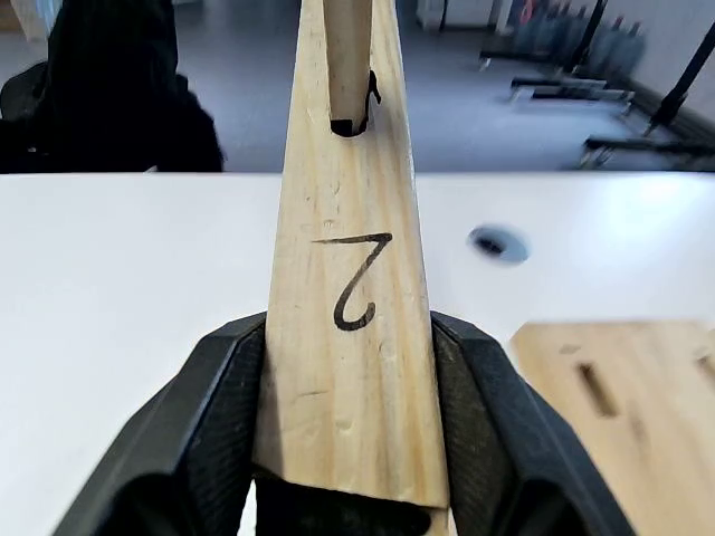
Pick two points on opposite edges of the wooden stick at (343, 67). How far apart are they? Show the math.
Real span: about 1.2 cm
Opposite edges: (327, 67), (369, 67)
Span in pixels = 369 - 327 = 42 px
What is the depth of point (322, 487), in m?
0.068
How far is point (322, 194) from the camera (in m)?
0.099
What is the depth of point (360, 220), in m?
0.094
